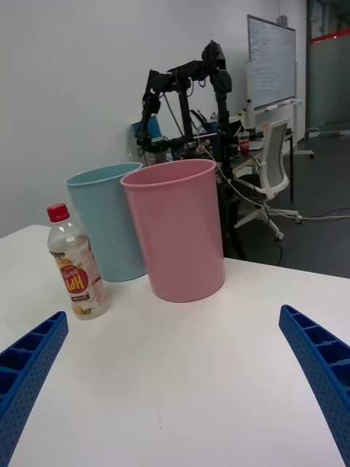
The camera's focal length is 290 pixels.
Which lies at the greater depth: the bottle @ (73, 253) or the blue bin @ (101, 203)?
blue bin
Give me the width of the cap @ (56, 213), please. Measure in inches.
1.2
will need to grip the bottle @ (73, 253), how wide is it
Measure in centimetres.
6.0
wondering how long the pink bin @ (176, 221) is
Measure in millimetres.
266
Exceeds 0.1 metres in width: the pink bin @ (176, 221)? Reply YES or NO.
YES
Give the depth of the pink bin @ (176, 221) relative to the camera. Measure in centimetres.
44.6
